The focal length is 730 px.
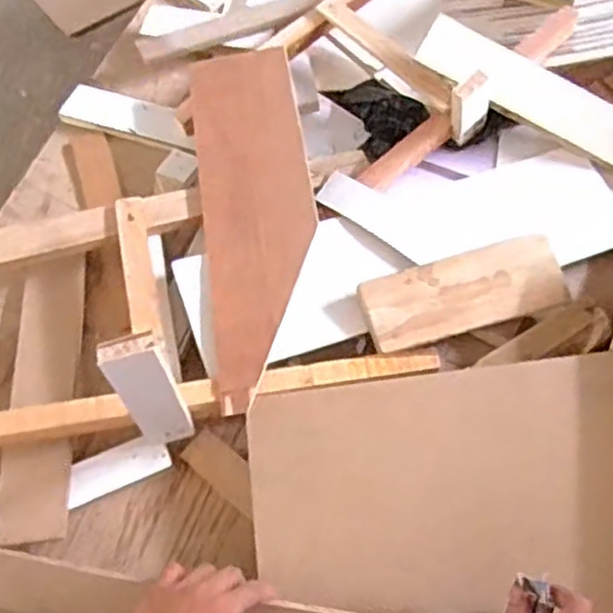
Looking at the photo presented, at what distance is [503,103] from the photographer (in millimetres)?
861

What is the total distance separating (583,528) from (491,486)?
0.319 feet

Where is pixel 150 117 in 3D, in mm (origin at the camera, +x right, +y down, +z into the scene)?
(-209, -254, 980)

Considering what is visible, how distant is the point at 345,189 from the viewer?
2.819ft

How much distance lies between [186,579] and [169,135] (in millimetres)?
593

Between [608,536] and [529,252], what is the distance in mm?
300

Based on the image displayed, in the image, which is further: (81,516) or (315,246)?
(315,246)

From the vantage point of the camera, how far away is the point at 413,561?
0.672 metres

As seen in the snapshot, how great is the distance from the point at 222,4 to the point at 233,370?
0.643 metres

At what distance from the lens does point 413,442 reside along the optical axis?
72.2 cm

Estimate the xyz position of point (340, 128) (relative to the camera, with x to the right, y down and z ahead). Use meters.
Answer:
(0.045, -0.235, 0.955)

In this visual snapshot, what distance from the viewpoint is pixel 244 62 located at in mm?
932

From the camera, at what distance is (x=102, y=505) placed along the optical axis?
738 millimetres

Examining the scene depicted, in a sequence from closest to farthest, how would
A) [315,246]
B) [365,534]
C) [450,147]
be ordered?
[365,534] < [315,246] < [450,147]

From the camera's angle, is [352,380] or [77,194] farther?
[77,194]

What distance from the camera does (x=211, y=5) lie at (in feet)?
3.623

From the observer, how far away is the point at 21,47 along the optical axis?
207.5 cm

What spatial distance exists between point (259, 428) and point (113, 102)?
0.523 m

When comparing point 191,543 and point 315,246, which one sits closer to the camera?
point 191,543

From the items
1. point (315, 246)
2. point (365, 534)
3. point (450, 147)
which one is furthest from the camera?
point (450, 147)

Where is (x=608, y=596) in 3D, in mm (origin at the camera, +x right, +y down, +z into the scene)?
(277, 265, 663)

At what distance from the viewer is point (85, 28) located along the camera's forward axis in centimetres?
206.9

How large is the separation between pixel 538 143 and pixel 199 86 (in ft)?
1.420
